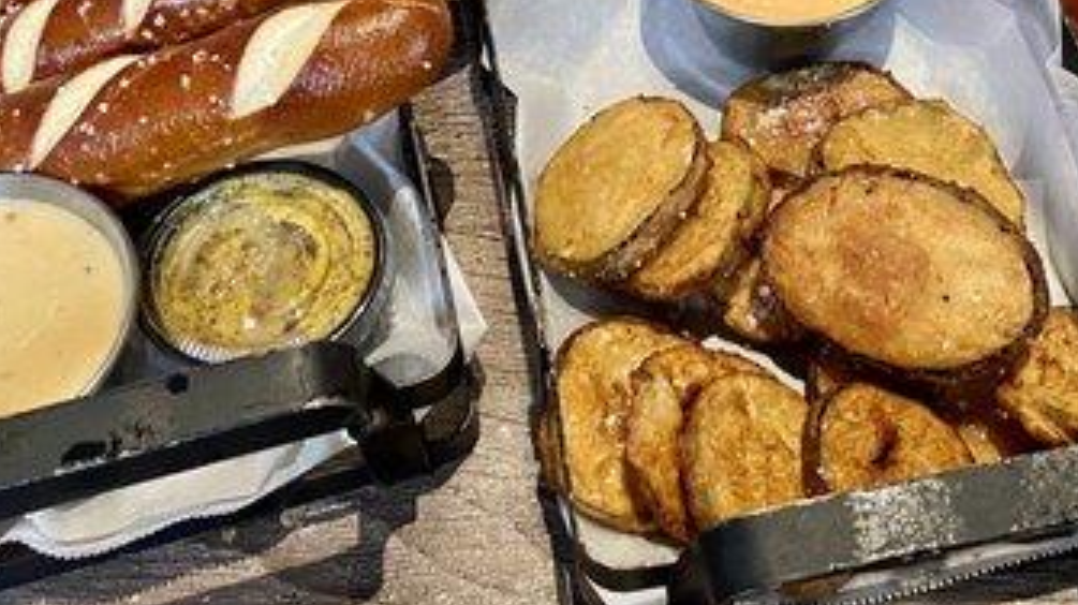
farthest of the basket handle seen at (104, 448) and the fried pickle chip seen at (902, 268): the fried pickle chip
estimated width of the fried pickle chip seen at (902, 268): 4.0 centimetres
